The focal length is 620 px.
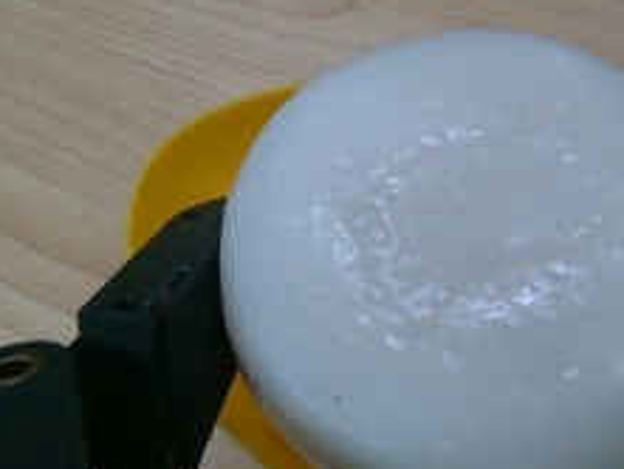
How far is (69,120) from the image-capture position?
8.02 inches

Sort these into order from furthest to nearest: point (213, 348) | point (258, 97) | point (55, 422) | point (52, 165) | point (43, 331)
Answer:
1. point (52, 165)
2. point (43, 331)
3. point (258, 97)
4. point (213, 348)
5. point (55, 422)

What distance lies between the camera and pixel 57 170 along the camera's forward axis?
0.20 metres

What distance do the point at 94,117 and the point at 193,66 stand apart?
3.4 cm

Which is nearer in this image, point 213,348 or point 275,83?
point 213,348

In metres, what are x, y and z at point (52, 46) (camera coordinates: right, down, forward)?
(-0.085, -0.063, 0.217)

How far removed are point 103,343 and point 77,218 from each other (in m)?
0.13

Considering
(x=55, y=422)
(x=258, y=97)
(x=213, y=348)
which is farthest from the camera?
(x=258, y=97)

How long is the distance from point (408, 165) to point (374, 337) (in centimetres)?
2.1

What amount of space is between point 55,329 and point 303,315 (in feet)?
0.41

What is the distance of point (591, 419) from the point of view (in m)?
0.06

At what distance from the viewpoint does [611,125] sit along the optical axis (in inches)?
2.87

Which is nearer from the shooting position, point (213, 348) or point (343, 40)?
point (213, 348)

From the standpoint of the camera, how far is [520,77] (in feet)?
0.25

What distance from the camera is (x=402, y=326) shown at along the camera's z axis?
2.70 inches

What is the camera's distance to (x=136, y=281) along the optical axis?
76 mm

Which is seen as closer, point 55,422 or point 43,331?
point 55,422

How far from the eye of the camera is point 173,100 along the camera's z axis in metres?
0.20

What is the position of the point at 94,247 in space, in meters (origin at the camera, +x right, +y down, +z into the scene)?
(-0.060, 0.003, 0.184)

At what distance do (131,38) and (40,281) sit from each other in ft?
0.28

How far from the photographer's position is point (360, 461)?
6.7 cm

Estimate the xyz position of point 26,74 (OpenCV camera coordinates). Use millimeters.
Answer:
(-91, -52, 214)

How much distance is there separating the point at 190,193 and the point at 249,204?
4.0 cm
